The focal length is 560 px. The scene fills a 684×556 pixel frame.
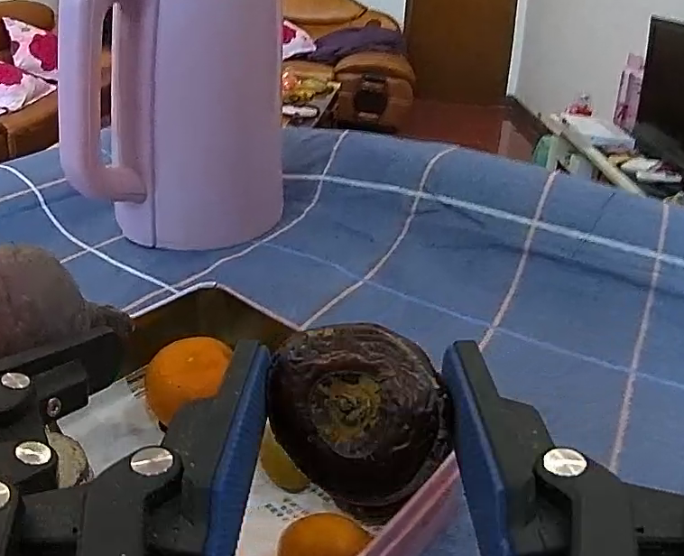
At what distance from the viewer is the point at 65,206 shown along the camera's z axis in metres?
0.407

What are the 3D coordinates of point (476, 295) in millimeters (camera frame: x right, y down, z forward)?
(86, 12, 349)

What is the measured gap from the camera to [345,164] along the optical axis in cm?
44.7

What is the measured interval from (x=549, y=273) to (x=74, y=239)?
1.113ft

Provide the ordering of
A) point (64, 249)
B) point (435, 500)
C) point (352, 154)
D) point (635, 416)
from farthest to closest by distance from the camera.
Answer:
point (352, 154) → point (64, 249) → point (635, 416) → point (435, 500)

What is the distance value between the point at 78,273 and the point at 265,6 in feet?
0.723

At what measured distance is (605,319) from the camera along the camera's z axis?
1.046ft

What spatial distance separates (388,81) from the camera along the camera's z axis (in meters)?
3.092

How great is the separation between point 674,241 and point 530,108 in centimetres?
378.3

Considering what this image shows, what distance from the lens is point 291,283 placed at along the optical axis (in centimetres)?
35.7

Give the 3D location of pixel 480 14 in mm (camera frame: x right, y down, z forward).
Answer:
(1077, -2012, 3846)

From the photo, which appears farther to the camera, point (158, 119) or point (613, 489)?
point (158, 119)

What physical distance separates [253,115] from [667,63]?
1.846 meters

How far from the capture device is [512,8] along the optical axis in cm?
381.2

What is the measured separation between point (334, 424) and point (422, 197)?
314mm

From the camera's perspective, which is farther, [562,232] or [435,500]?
[562,232]

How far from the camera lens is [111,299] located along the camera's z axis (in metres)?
0.322

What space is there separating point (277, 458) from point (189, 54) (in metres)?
0.250

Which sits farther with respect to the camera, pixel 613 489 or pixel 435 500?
pixel 435 500

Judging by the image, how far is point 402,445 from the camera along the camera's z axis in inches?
4.11

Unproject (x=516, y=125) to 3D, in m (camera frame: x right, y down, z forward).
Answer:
(1.254, -1.069, 3.726)

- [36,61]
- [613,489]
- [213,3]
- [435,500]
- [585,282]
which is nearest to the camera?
[613,489]

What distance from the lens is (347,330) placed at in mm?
118
